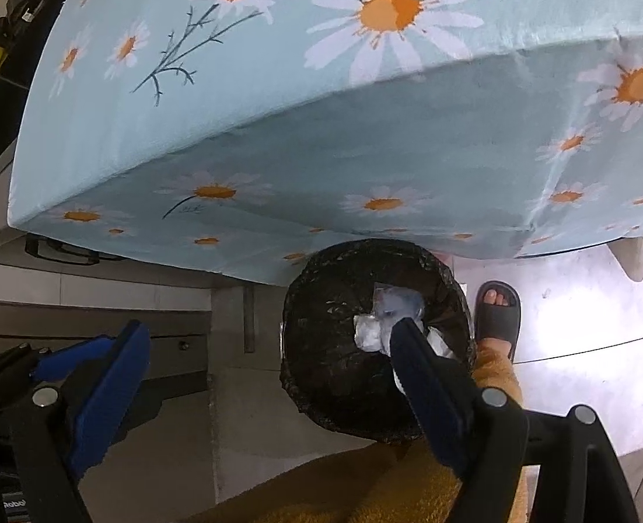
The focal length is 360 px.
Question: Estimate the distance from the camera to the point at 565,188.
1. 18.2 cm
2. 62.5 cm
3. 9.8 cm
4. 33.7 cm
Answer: 1. 18.2 cm

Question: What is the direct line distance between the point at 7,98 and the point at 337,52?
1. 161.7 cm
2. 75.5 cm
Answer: 2. 75.5 cm

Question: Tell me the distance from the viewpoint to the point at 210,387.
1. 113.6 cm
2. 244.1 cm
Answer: 1. 113.6 cm

